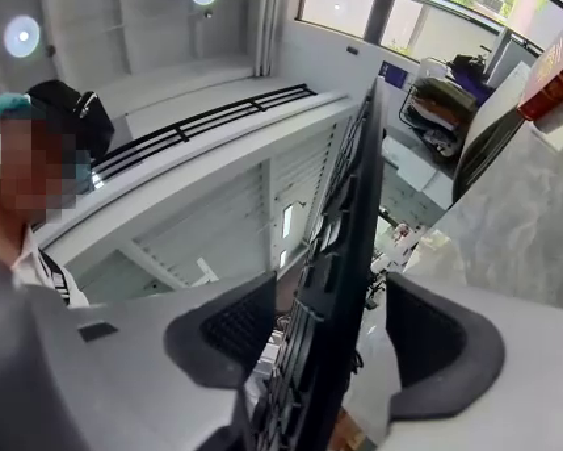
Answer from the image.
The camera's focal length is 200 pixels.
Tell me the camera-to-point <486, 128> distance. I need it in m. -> 0.94m.
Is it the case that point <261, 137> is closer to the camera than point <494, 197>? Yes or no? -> No.
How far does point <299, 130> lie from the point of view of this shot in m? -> 2.42m.
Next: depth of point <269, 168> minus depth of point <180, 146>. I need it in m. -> 0.71m.
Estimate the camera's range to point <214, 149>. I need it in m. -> 2.09m.
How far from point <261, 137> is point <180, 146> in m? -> 0.93m.
